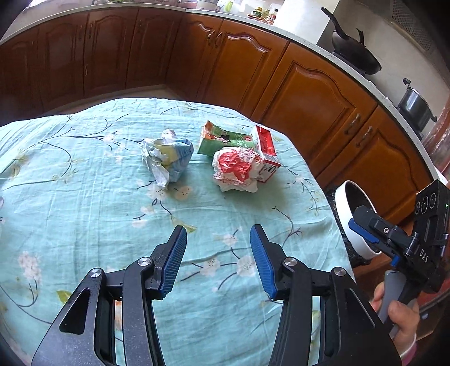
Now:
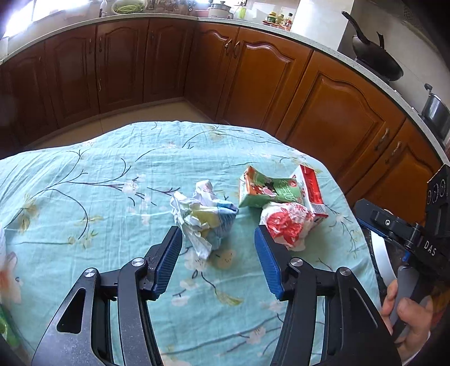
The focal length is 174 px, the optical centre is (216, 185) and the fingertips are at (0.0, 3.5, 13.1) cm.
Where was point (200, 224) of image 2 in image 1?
[160, 154]
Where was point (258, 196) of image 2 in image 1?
[213, 142]
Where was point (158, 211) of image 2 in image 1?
[130, 154]
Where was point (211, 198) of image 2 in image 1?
[172, 137]
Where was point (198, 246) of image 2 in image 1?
[158, 176]
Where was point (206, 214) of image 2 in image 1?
[166, 148]
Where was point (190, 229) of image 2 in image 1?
[153, 160]
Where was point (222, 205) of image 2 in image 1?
[179, 141]
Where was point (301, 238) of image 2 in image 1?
[252, 178]
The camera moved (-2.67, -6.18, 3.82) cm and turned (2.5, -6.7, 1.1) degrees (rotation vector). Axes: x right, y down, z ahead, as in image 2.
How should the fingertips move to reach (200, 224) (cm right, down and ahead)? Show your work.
In image 1: (160, 154)
Lens distortion: small
Corrected for the turn = (160, 154) rotated by (-2.5, 6.7, -1.1) degrees = (182, 163)
Parallax in y = 163 - 224 = -61 px
Pixels from centre = 163 - 185 = -22 px
Depth = (focal length * move down - pixels from centre * move ahead) / parallax = (174 * (-6.18) - (-22) * 3.82) / (-61) = (-1075.32 - (-84.04)) / (-61) = -991.28 / (-61) = 16.3 cm
Right of the camera = (x - centre x) * depth / focal length = (200 - 216) * 16.3 / 174 = -1.5 cm
Down from the camera = (y - centre y) * depth / focal length = (224 - 185) * 16.3 / 174 = 3.7 cm
From the fingertips = (right, down, depth) - fingertips = (-1.5, 3.7, 16.3) - (0.0, 3.5, 13.1) = (-1.5, 0.2, 3.2) cm
Is that point where the fingertips would close? no
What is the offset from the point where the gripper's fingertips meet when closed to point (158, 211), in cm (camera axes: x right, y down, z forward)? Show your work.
In image 1: (130, 154)
Lens distortion: too large to triangulate
Estimated depth ≈ 19.6 cm
Right of the camera ≈ -6.9 cm
Down from the camera ≈ 3.1 cm
From the fingertips = (right, down, depth) - fingertips = (-6.9, 3.1, 19.6) - (0.0, 3.5, 13.1) = (-6.9, -0.4, 6.5) cm
Is that point where the fingertips would close? no
